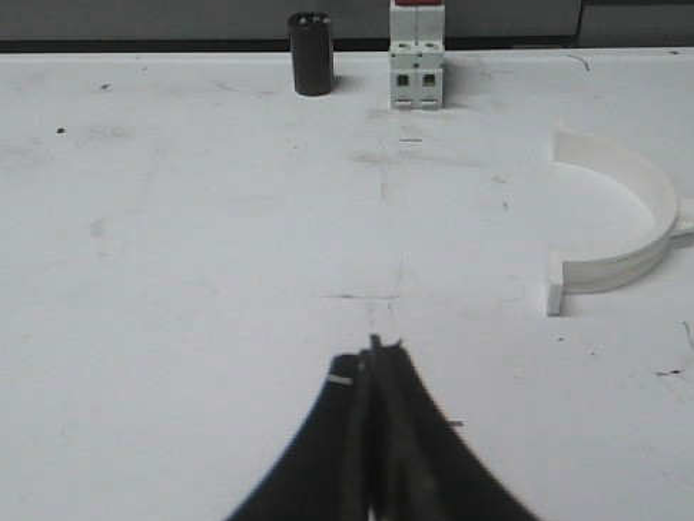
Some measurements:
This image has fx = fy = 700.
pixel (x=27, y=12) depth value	551 mm
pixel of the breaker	(x=418, y=47)
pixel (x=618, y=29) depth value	523 mm
